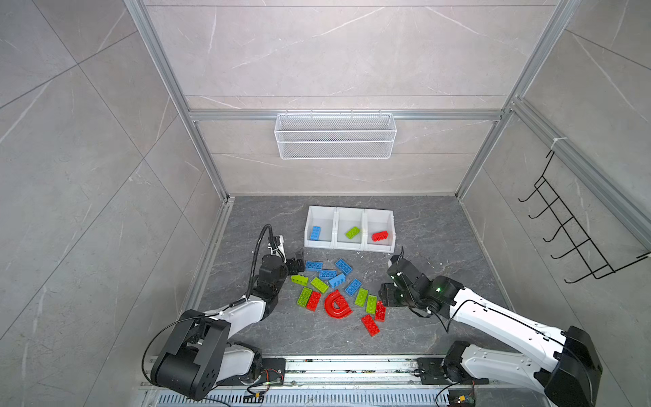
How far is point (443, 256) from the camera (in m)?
1.014
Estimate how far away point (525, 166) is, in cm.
86.5
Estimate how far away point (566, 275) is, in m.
0.721
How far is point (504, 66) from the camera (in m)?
0.827
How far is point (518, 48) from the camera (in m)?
0.787
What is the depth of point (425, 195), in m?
1.246
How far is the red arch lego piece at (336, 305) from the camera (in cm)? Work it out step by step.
Physical size: about 9.9 cm
Endpoints: (327, 293), (344, 317)
Size in pixels = sqrt((344 - 327)^2 + (317 - 293)^2) = 29 px
Focal length: about 250 px
Distance from the camera = focal length * physical size / size in pixels = 250 * 9.9 / 29 = 85.3 cm
